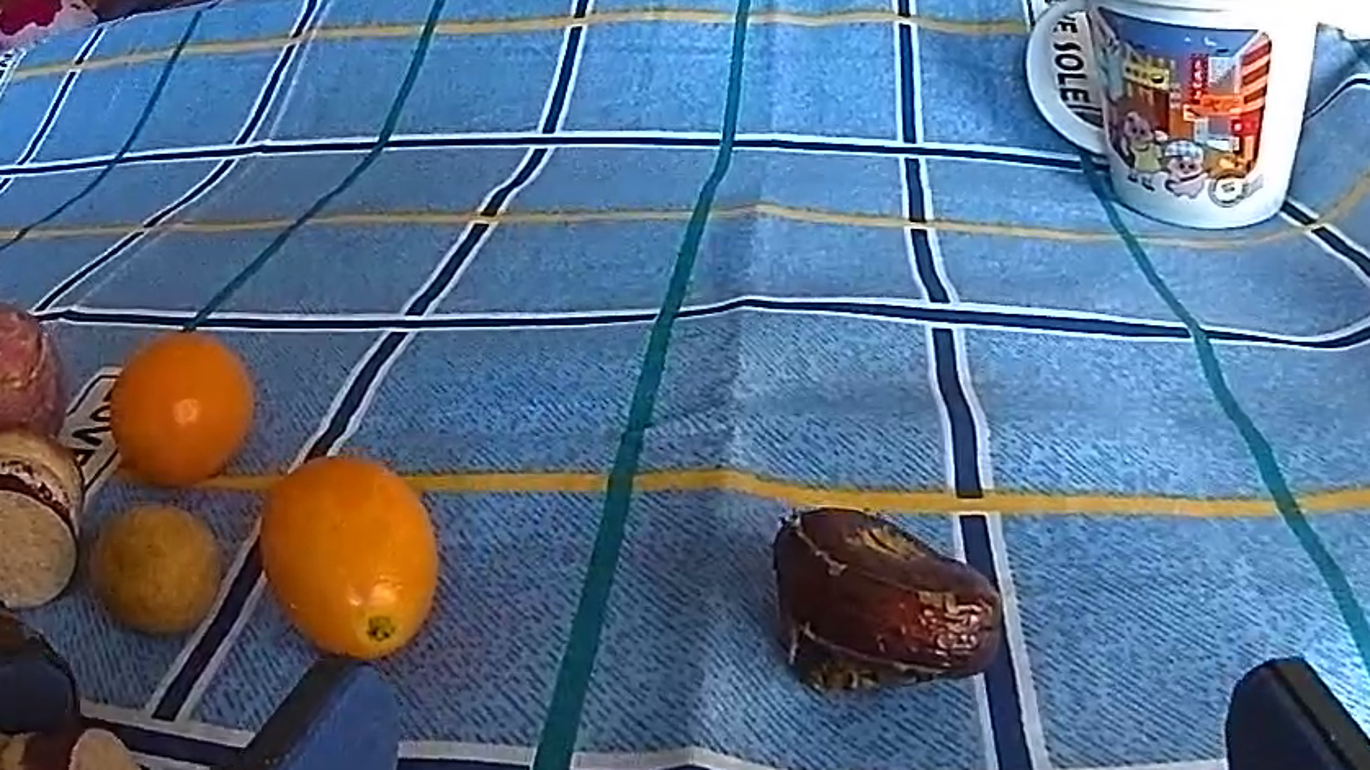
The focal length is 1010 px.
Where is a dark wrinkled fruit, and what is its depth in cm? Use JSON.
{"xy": [881, 602], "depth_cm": 15.7}
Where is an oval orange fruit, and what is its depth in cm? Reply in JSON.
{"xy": [350, 553], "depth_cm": 16.0}
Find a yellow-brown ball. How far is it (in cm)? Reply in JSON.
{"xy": [157, 566], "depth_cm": 16.1}
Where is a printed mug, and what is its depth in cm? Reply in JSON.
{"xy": [1192, 92], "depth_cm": 33.5}
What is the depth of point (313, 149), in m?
0.408
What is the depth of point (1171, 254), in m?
0.341
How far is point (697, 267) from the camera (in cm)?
31.0
